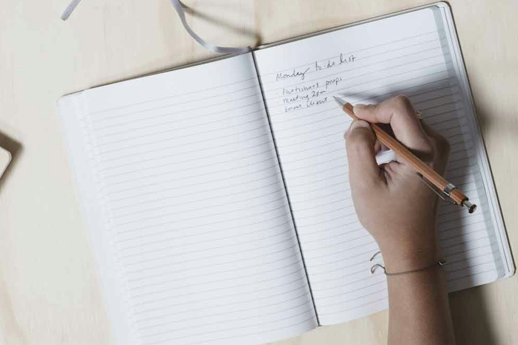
Question: What is the longest measurement of the lined notebook page located at (x=324, y=152), in centimetres? Use a full sentence.
Answer: Along its longest axis, the lined notebook page located at (x=324, y=152) measures 20.6 cm.

Question: 40 cm: is the lined notebook page located at (x=324, y=152) wider than that?
Answer: no

Question: distance camera the lined notebook page located at (x=324, y=152)
Use centimetres. Use a full sentence.
Answer: The camera's distance to the lined notebook page located at (x=324, y=152) comes out to 76.0 cm.

